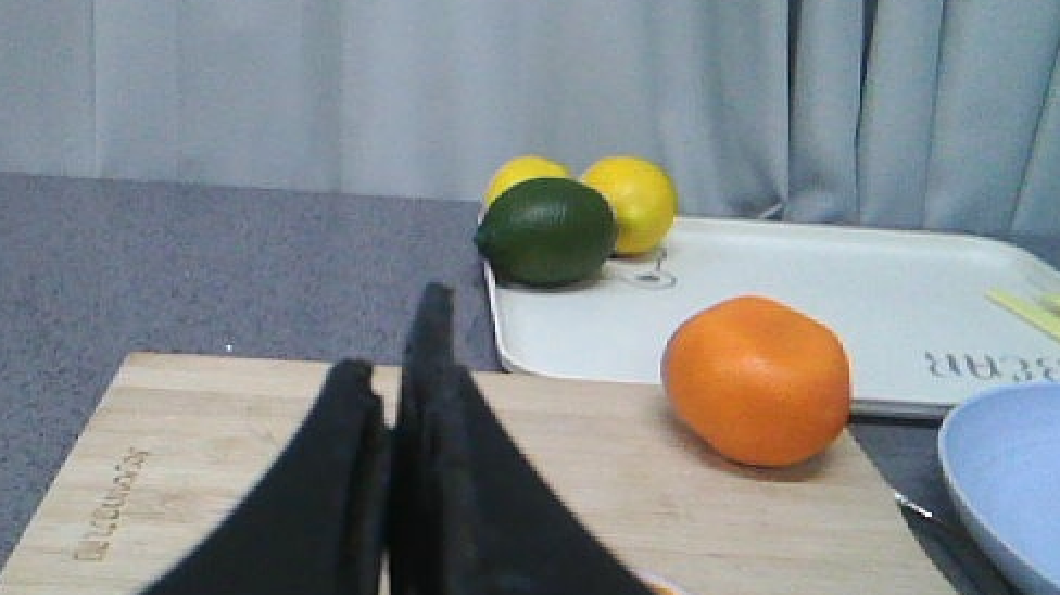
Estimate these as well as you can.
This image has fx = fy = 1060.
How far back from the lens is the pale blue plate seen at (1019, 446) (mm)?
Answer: Around 480 millimeters.
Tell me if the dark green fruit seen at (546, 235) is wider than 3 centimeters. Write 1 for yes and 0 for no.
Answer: 1
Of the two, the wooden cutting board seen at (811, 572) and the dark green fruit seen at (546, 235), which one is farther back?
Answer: The dark green fruit.
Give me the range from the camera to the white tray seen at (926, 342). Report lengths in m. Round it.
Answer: Around 0.61 meters.
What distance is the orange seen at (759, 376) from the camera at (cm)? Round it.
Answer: Around 42 centimeters.
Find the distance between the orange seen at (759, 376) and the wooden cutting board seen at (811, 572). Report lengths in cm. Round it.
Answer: Around 8 centimeters.
